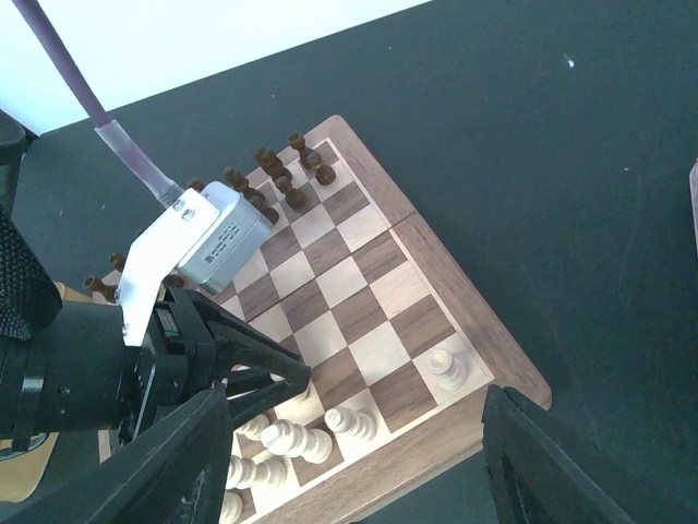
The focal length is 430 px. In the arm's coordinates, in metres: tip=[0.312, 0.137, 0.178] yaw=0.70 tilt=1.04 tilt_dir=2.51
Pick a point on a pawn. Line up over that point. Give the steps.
Pawn: at (325, 175)
Where the gripper would land: (473, 474)
Offset right in the picture ≈ -0.079 m
Offset up in the picture ≈ 0.213 m
Picture right, in the arm's axes = (cos(yaw), sin(yaw)) = (cos(0.70), sin(0.70)) = (0.765, 0.644)
Picture up, in the arm's axes = (-sin(yaw), cos(yaw)) = (-0.644, 0.765)
Move = offset right * picture right + offset up * picture up = -0.079 * (0.765, 0.644) + 0.213 * (-0.644, 0.765) = (-0.198, 0.112) m
New position = tip + move = (0.312, 0.137) + (-0.198, 0.112) = (0.114, 0.249) m
Distance to move = sqrt((-0.198)^2 + 0.112^2) = 0.227 m
Lined up before moving (within 0.02 m)? 0.227 >= 0.02, so no
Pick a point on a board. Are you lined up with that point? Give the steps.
Board: at (354, 286)
Where the gripper would land: (473, 474)
Offset right in the picture ≈ -0.058 m
Offset up in the picture ≈ 0.114 m
Picture right, in the arm's axes = (cos(yaw), sin(yaw)) = (cos(0.70), sin(0.70)) = (0.765, 0.644)
Picture up, in the arm's axes = (-sin(yaw), cos(yaw)) = (-0.644, 0.765)
Move = offset right * picture right + offset up * picture up = -0.058 * (0.765, 0.644) + 0.114 * (-0.644, 0.765) = (-0.118, 0.050) m
New position = tip + move = (0.312, 0.137) + (-0.118, 0.050) = (0.194, 0.187) m
Distance to move = sqrt((-0.118)^2 + 0.050^2) = 0.128 m
Lined up (within 0.02 m)? 0.128 >= 0.02, so no
